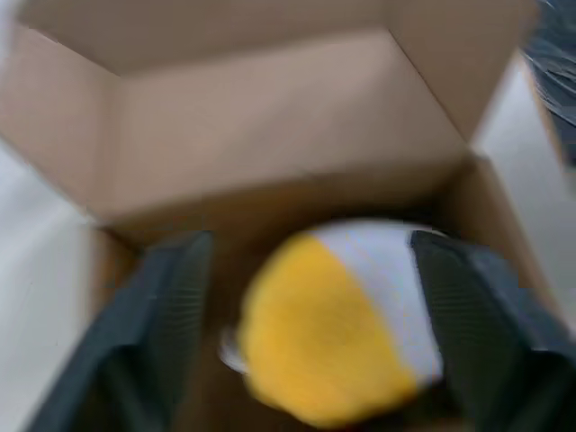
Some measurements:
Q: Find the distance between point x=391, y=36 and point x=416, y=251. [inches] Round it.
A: 5 inches
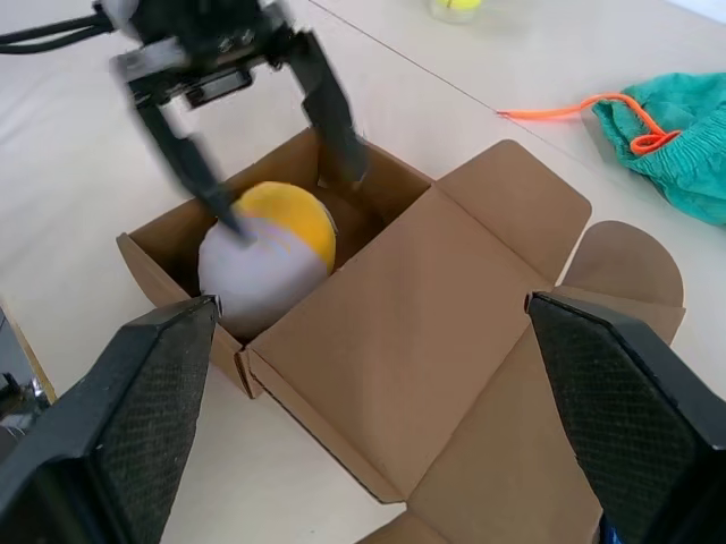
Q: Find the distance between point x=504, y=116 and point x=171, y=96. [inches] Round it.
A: 12 inches
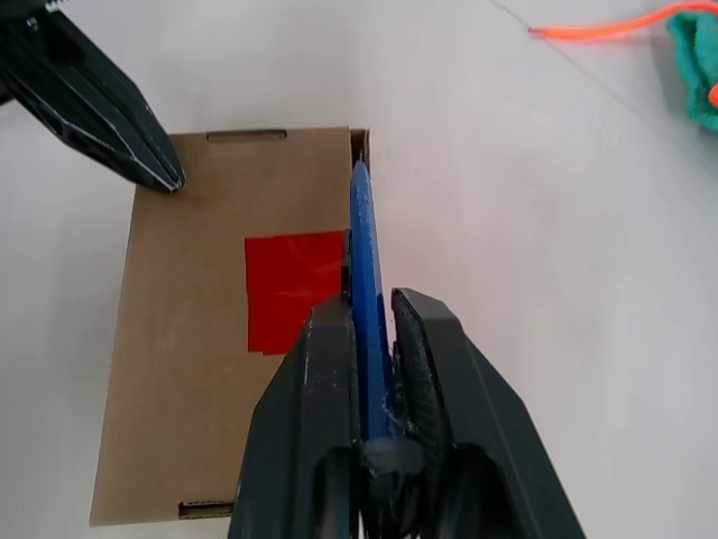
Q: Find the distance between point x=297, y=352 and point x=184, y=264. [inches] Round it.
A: 4 inches
